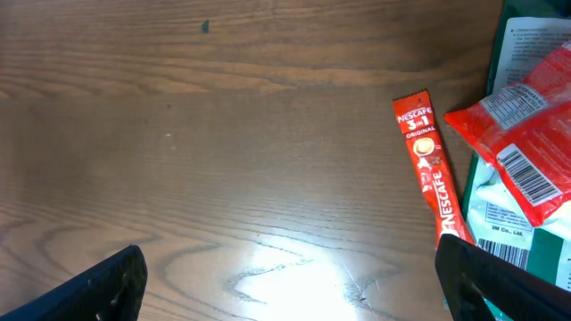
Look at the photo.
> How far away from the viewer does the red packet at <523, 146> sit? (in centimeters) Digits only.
20.7
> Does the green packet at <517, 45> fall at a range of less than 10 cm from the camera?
no
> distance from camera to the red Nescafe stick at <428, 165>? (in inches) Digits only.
10.4
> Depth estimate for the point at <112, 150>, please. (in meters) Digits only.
0.381
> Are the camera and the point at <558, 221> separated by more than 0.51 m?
no
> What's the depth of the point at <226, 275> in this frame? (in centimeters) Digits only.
33.3
